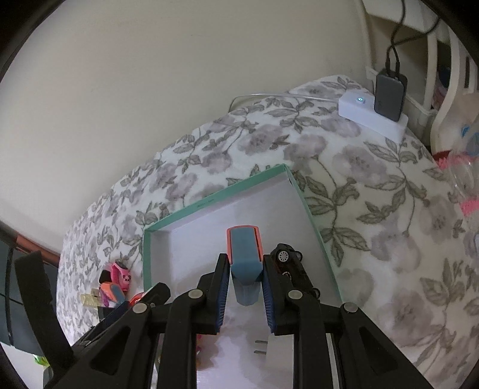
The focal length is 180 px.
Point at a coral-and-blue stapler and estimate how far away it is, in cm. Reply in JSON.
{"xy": [244, 257], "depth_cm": 10.5}
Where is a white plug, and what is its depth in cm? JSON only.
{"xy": [276, 352], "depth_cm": 12.8}
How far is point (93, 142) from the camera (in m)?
0.368
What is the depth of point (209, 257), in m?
0.230
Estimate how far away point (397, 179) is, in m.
0.171
